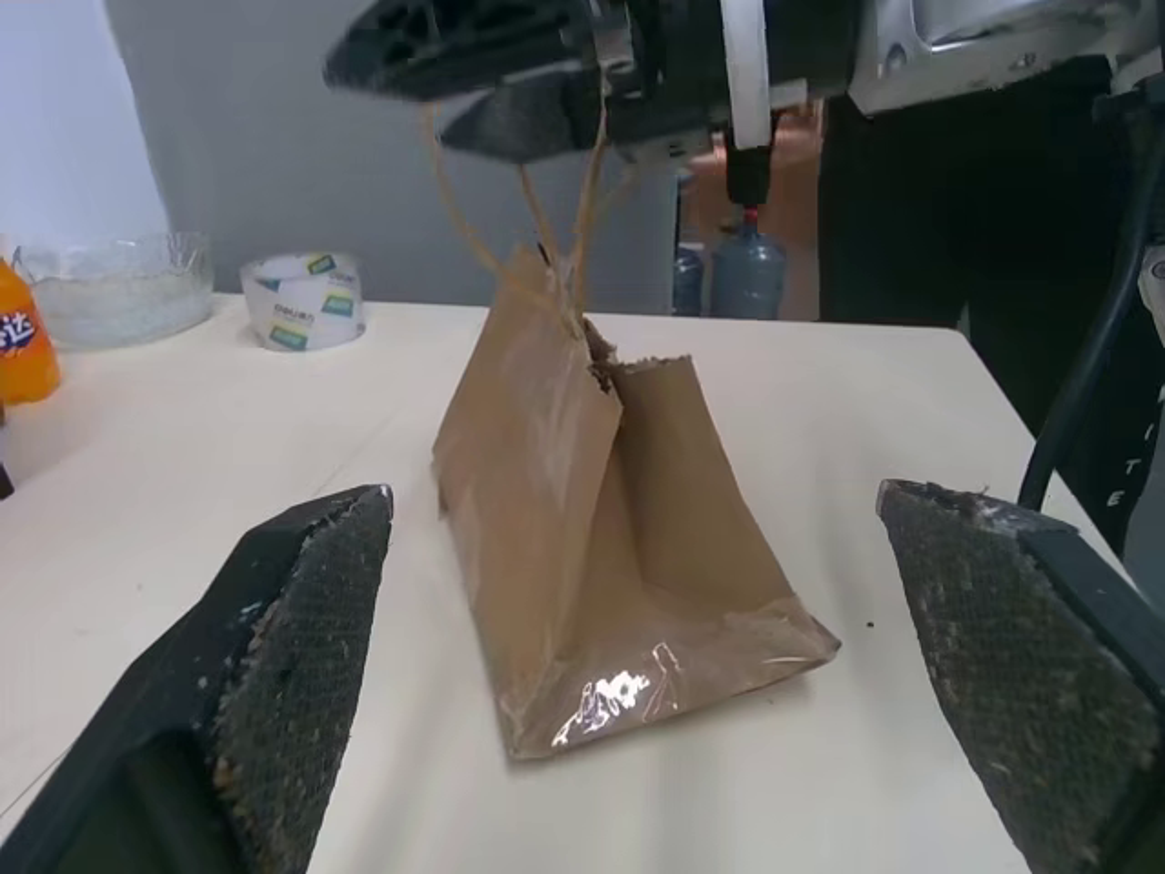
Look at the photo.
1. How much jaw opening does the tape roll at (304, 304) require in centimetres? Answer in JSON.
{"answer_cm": 8.5}
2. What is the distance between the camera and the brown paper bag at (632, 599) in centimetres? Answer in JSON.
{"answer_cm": 25.6}
